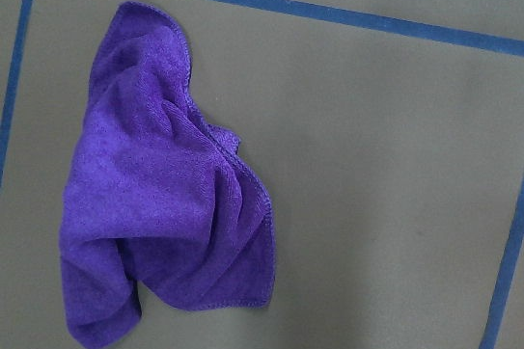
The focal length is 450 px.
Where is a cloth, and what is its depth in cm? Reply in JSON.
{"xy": [165, 190], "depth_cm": 29.6}
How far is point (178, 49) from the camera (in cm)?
32.2
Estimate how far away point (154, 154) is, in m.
0.302
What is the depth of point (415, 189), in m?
0.312
